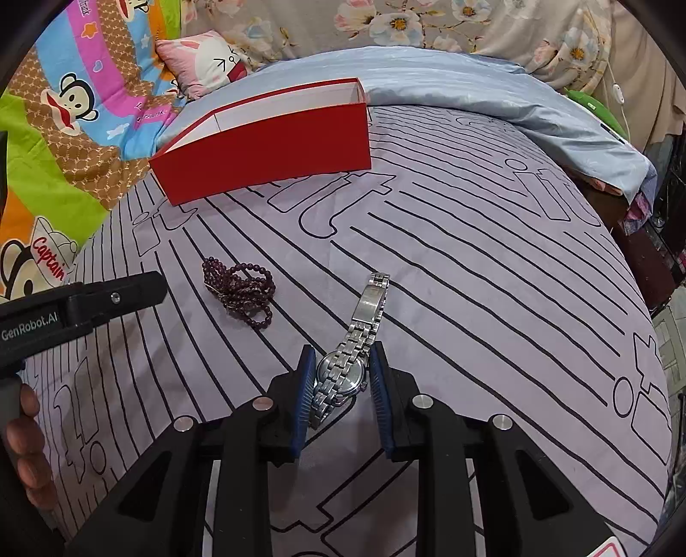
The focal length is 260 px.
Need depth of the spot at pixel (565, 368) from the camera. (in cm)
10.2

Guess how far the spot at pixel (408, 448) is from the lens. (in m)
0.063

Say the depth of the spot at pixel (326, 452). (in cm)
10.1

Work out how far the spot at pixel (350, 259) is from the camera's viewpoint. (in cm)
16.7

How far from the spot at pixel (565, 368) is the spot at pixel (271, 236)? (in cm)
21.2

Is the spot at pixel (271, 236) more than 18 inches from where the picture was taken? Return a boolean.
false

